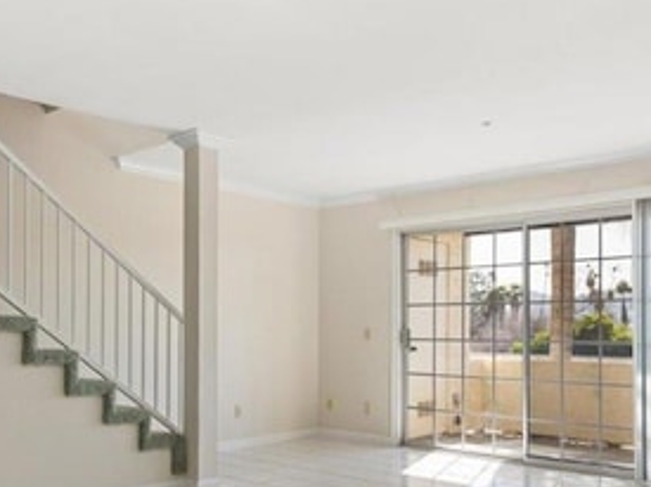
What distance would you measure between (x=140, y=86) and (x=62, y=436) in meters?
2.27

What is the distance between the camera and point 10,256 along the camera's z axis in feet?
15.8

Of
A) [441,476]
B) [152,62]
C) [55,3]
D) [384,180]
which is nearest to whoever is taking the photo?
[55,3]

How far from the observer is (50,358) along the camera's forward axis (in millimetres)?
4371

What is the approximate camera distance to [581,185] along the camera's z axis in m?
6.28

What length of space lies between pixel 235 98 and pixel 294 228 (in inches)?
134

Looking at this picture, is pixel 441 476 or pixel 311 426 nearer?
pixel 441 476

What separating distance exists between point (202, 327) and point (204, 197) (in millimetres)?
966

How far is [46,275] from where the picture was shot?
5.33 metres

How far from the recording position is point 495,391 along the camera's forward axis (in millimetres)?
6877

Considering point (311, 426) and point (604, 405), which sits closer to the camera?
point (604, 405)

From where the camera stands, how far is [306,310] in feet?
25.8

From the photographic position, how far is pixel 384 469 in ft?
19.6

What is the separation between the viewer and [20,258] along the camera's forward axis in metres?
5.14

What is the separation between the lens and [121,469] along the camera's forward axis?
4.71 m

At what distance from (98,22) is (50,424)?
248cm

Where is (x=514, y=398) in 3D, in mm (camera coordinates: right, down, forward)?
(1793, 1504, 6764)

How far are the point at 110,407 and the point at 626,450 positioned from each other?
14.7ft

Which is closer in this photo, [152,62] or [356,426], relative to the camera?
[152,62]

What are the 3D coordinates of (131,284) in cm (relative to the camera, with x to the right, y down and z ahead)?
(-163, 36, 582)

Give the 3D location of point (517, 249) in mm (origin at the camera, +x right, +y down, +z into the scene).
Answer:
(1759, 91, 6766)

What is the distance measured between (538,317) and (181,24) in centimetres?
434

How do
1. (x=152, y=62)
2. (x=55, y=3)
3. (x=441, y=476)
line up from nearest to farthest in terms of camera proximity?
(x=55, y=3) → (x=152, y=62) → (x=441, y=476)
